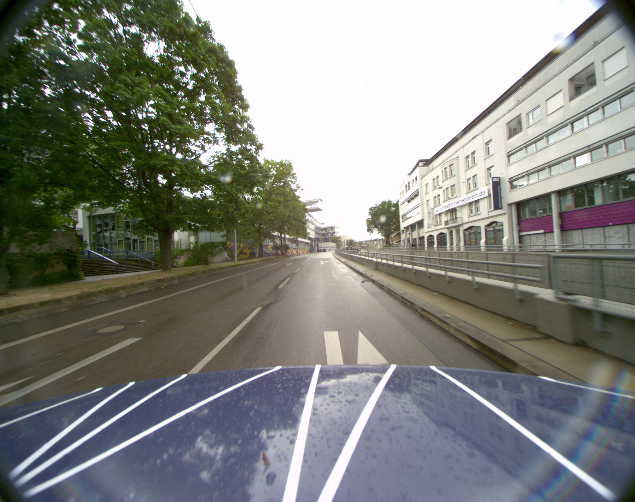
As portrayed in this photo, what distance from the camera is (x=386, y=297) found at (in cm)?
724

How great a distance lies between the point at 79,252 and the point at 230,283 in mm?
13149

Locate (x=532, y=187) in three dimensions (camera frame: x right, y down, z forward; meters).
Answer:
(22.43, -6.95, 23.39)

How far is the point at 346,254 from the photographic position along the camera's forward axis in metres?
27.5

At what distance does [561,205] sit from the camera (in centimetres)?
2167

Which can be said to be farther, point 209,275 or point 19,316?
point 209,275

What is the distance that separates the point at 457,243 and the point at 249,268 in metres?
33.1

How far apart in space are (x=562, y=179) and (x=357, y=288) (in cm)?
2530

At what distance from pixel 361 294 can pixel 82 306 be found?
907 centimetres

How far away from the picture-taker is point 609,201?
60.0 ft

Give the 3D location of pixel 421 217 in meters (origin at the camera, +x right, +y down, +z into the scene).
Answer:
(21.98, -7.79, 47.60)

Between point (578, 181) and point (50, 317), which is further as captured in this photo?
point (578, 181)

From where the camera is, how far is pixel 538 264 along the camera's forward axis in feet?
37.7

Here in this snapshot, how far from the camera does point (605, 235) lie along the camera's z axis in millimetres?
18384

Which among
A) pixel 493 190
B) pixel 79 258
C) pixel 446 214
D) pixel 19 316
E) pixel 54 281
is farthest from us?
pixel 446 214

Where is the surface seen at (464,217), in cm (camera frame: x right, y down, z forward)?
(2250, -556, 3435)

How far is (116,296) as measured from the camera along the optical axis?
27.7 ft

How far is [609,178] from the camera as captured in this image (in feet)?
59.0

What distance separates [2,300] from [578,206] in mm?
43609

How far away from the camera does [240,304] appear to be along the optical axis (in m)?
7.15

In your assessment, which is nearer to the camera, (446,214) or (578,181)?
(578,181)

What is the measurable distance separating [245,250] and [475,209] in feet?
121

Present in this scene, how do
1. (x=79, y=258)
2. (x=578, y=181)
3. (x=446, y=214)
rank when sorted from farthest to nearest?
(x=446, y=214) → (x=578, y=181) → (x=79, y=258)
